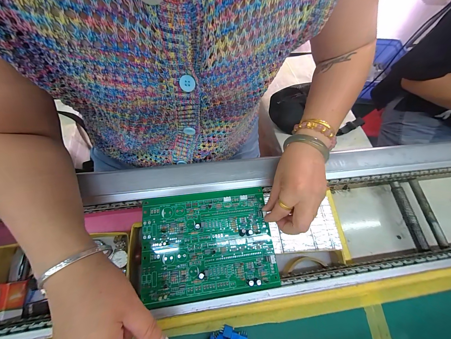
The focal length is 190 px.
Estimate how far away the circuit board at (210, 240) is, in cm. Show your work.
Opposite edges: (140, 256), (270, 234)
True size ≈ 18.4 cm
Size in the image = sqrt((270 - 140)^2 + (256 - 234)^2) = 132 px
Distance from the camera = focal length * true size / size in the image = 190 * 18.4 / 132 = 26.5 cm
